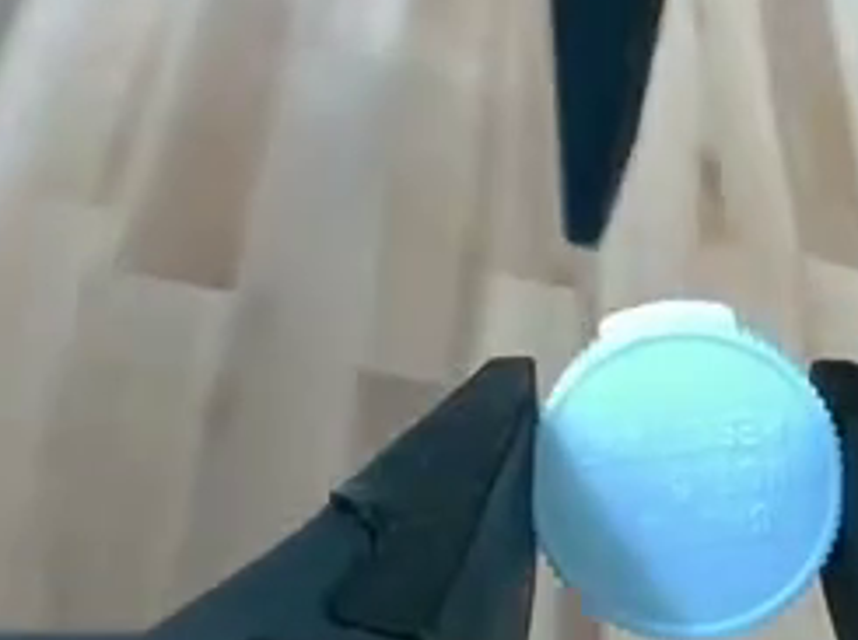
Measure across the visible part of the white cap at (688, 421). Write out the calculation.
Real span: about 2.7 cm
Edge pixels: (688, 302), (688, 638)
Span in the image = 638 - 302 = 336 px
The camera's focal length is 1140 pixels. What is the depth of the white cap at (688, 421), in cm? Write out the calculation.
Depth = focal length * real span / span in the image = 1140 * 2.7 / 336 = 9.2 cm
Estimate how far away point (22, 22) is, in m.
0.402
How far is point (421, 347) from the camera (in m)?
0.388
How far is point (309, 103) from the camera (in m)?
0.430
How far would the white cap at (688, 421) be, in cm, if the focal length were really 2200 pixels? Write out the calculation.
Depth = focal length * real span / span in the image = 2200 * 2.7 / 336 = 17.7 cm
